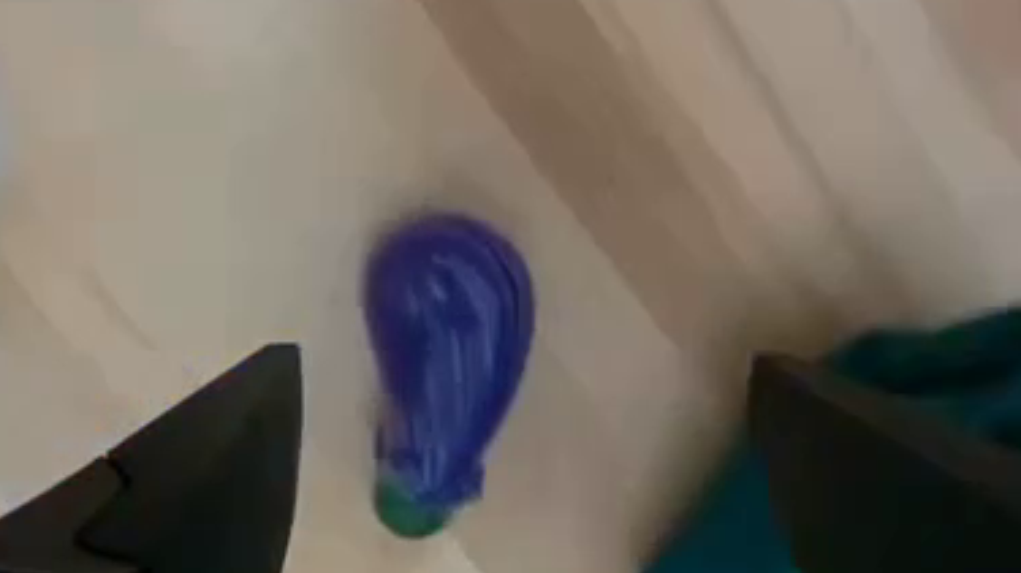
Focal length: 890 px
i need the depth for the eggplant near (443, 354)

About 17.8 centimeters.

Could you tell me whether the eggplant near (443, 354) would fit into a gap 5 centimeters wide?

yes

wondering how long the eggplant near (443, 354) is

It comes to about 6.8 centimeters.

